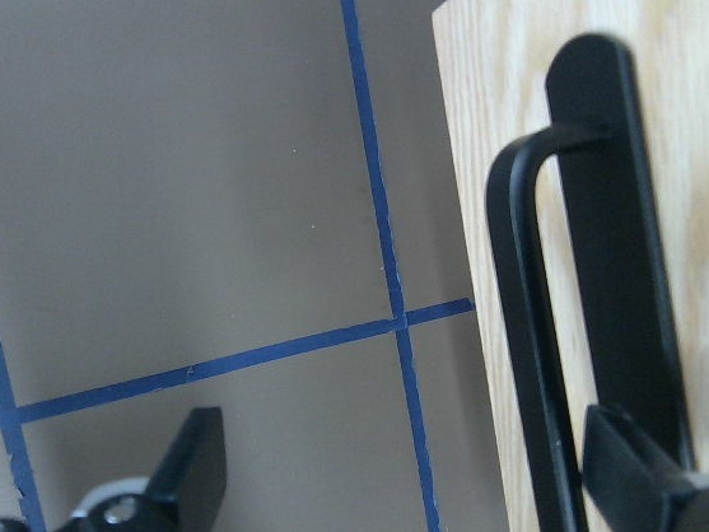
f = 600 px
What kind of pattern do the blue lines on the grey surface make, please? A rectangular grid
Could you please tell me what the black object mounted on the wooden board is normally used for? Gripping and pulling
Depth estimate for the surface at (195, 182), please. I need it in inches. 14
Work out how far the surface at (597, 98) is from the camera's viewpoint. I need it in inches. 8
The surface at (10, 270) is further than the handle at (526, 357) by how much? I need it in inches. 7
How far back from the lens is the surface at (665, 456)? I need it in inches. 5
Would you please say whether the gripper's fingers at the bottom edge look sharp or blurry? The gripper's fingers look blurry and out of focus.
